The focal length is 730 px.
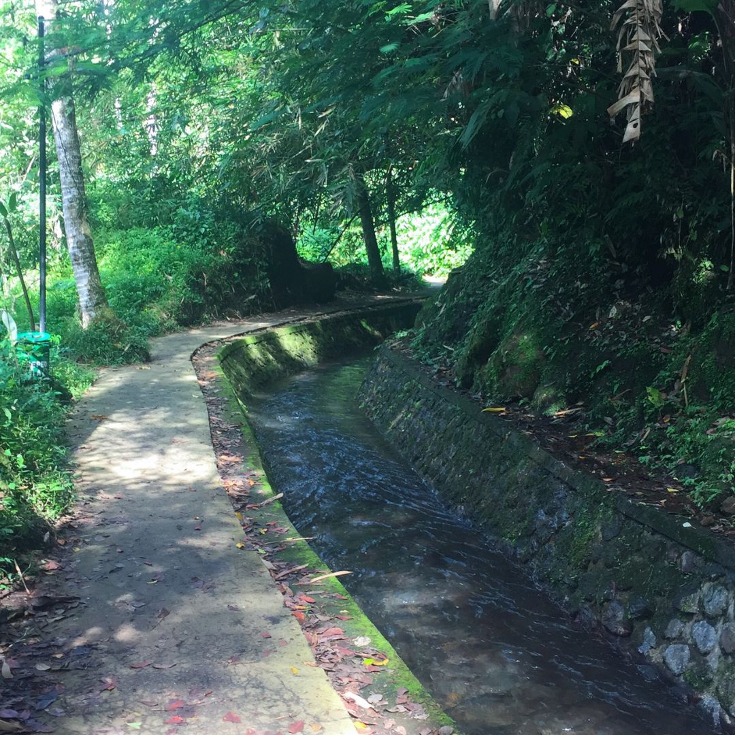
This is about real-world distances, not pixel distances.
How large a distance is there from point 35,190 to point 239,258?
5.34m

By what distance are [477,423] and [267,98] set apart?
10.9 m

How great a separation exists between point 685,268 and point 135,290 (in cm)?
1224

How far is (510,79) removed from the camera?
5773 mm

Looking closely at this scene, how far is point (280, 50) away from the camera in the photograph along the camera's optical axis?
42.2 feet

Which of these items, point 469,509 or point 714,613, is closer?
point 714,613

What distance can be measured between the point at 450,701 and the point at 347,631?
763 mm

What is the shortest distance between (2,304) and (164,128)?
9409mm

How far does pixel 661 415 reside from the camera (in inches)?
234

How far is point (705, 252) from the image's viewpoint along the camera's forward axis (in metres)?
6.17

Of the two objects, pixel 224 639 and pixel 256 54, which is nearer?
pixel 224 639

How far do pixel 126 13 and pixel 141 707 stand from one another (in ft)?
24.4

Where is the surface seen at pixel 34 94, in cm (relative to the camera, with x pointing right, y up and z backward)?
(-332, 272, -723)

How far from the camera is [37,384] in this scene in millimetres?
7547

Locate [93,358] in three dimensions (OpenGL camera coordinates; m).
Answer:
(-4.40, 0.14, -11.65)

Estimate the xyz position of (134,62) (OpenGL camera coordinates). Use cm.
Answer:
(-243, 318, -757)

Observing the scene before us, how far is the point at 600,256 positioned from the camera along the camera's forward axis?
292 inches

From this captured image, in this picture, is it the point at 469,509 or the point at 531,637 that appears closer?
the point at 531,637

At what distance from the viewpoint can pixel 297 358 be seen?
52.9 feet

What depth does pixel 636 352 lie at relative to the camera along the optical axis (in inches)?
258

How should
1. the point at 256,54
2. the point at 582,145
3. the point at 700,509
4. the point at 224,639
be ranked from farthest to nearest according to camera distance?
the point at 256,54 > the point at 582,145 > the point at 700,509 > the point at 224,639

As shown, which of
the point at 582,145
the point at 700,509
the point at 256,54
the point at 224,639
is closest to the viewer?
the point at 224,639

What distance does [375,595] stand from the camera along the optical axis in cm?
566
